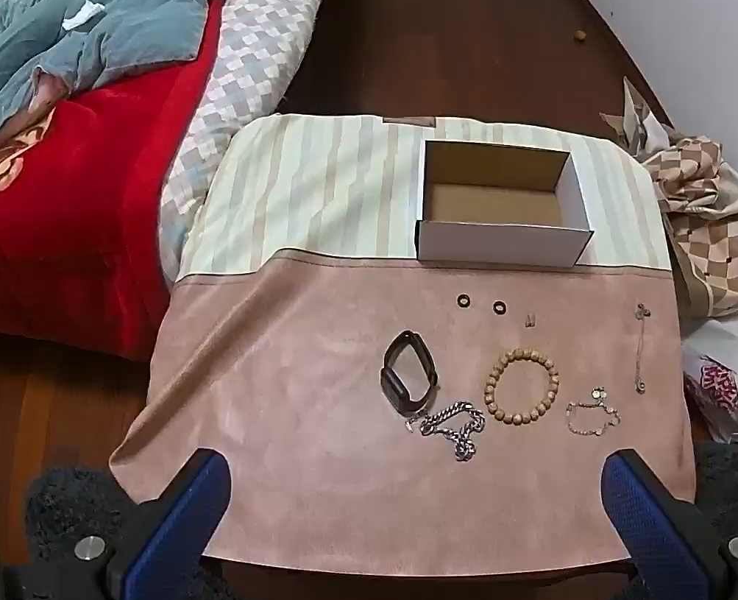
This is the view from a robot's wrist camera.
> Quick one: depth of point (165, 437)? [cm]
About 41.0 cm from the camera.
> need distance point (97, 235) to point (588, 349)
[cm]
Roughly 60.9 cm in a straight line.
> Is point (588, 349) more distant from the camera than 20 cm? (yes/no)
Yes
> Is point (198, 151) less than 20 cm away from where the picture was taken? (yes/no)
No
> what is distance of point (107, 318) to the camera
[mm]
Point (107, 318) sits about 625 mm away.
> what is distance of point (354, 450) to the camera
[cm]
Looks like 39.7 cm.
